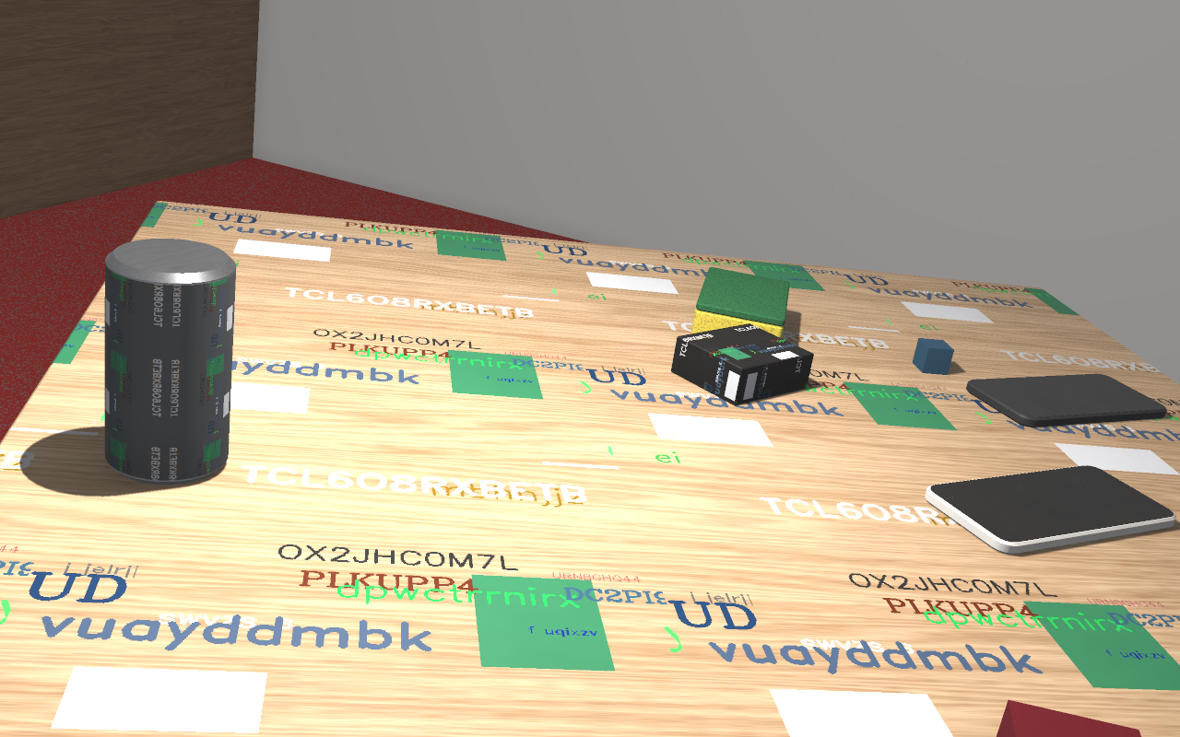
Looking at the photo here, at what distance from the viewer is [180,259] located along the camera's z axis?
2.169 ft

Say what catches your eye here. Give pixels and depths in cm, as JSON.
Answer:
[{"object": "box", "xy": [741, 363], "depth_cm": 90.5}, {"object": "sponge", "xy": [740, 302], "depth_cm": 101.9}]

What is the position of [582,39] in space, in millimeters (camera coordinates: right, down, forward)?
(-25, -1070, 4078)

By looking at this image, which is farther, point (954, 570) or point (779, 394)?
point (779, 394)

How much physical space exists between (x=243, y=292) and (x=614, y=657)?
0.511m

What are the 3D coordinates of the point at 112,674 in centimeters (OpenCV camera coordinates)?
(-20.2, 13.0, 53.1)

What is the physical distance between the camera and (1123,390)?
1038 millimetres

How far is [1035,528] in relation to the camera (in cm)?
77.2

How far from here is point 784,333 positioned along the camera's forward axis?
107.1cm

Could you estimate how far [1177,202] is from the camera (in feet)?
11.706

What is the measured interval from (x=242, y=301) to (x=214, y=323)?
1.001 ft

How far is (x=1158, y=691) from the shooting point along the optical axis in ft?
2.090

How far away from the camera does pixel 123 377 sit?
0.659m

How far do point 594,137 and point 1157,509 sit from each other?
11.373ft

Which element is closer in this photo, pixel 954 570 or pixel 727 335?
pixel 954 570

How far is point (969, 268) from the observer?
3838mm

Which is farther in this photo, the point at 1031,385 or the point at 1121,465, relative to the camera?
the point at 1031,385

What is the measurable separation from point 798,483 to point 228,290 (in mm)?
371
